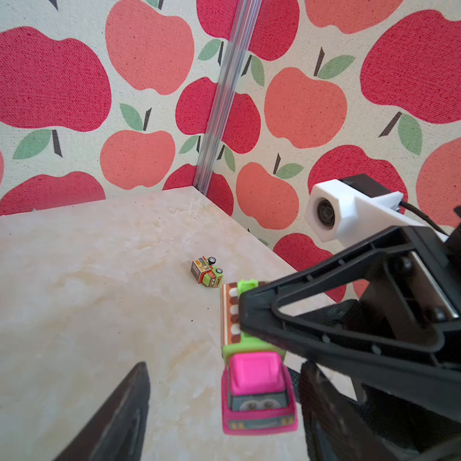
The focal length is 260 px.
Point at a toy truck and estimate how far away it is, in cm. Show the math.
Location: (258, 396)
Endpoints: (223, 358), (284, 356)
Apparent span = √((284 − 223)² + (358 − 356)²) = 61 px
Real span ≈ 2.4 cm
Distance = focal length × real span / apparent span = 260 × 2.4 / 61 = 10.2 cm
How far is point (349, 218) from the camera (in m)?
0.16
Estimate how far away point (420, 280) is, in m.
0.10
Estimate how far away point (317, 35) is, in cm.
49.7
